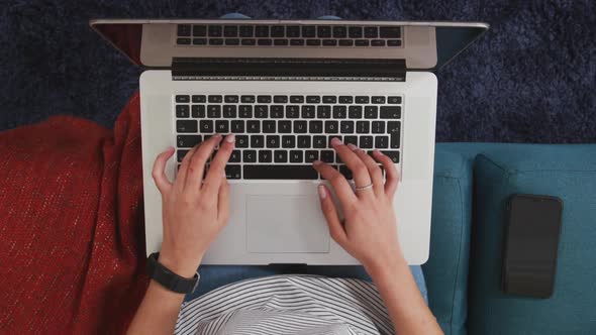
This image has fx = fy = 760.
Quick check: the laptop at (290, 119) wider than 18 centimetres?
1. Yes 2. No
1.
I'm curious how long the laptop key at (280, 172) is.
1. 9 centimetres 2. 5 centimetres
1.
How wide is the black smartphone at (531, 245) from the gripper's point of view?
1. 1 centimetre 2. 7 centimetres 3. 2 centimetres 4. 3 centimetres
2.
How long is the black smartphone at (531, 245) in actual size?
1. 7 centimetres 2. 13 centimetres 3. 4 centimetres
2.
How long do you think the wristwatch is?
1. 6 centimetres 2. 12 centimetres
1.
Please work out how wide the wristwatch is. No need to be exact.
2 centimetres.
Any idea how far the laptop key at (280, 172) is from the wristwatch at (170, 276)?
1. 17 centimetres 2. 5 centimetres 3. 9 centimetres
1.
